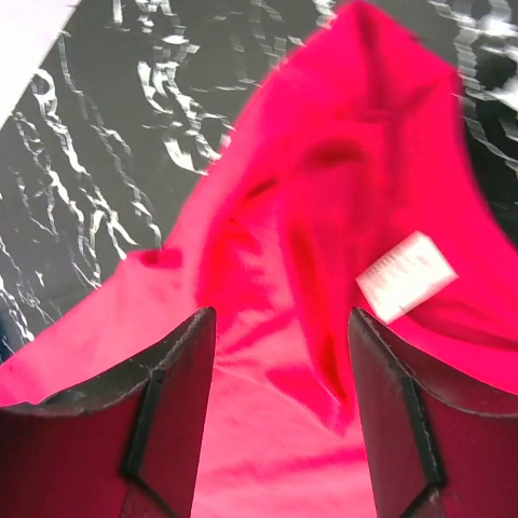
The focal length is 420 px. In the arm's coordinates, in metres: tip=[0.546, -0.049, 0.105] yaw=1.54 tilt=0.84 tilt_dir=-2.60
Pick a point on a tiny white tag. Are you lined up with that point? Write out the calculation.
Tiny white tag: pixel (412, 272)
Where the gripper would land if it went straight down: (342, 285)
Gap right in the picture ≈ 0.024 m
Gap up in the picture ≈ 0.003 m
Picture right, in the arm's axes = (cos(yaw), sin(yaw)) = (cos(1.54), sin(1.54)) = (0.031, 1.000)
Picture up, in the arm's axes = (-sin(yaw), cos(yaw)) = (-1.000, 0.031)
Move = gap right · picture right + gap up · picture up = 0.024 · (0.031, 1.000) + 0.003 · (-1.000, 0.031) = (-0.002, 0.024) m
New position = tip + move = (0.546, -0.049) + (-0.002, 0.024) = (0.544, -0.025) m
Distance to move = √((-0.002)² + 0.024²) = 0.024 m
Lined up (within 0.02 m)? 0.024 ≥ 0.02, so no
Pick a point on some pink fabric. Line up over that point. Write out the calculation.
Pink fabric: pixel (342, 162)
Where the gripper would land if it went straight down: (342, 285)
Gap right in the picture ≈ 0.001 m
Gap up in the picture ≈ 0.055 m
Picture right, in the arm's axes = (cos(yaw), sin(yaw)) = (cos(1.54), sin(1.54)) = (0.031, 1.000)
Picture up, in the arm's axes = (-sin(yaw), cos(yaw)) = (-1.000, 0.031)
Move = gap right · picture right + gap up · picture up = 0.001 · (0.031, 1.000) + 0.055 · (-1.000, 0.031) = (-0.055, 0.003) m
New position = tip + move = (0.546, -0.049) + (-0.055, 0.003) = (0.491, -0.046) m
Distance to move = √((-0.055)² + 0.003²) = 0.055 m
Lined up before moving (within 0.02 m)? 0.055 ≥ 0.02, so no
